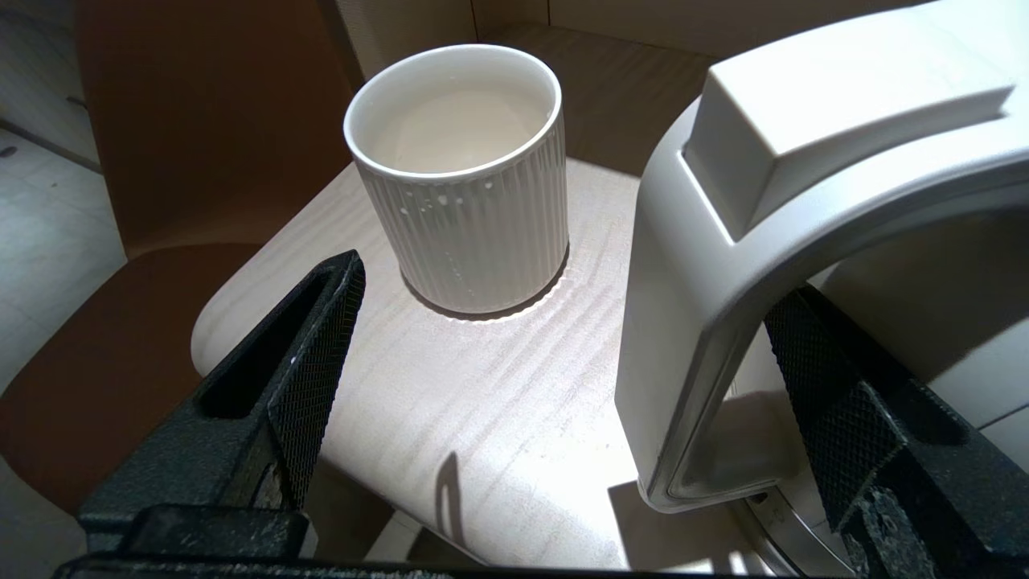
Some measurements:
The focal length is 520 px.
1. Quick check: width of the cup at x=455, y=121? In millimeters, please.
91 millimeters
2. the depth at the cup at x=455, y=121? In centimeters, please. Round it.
28 centimeters
